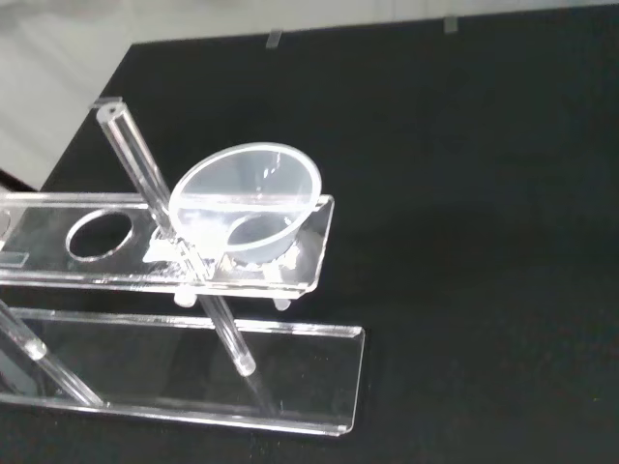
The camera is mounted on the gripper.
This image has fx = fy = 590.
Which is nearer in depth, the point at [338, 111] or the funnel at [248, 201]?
funnel at [248, 201]
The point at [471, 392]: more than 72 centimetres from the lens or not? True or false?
False.
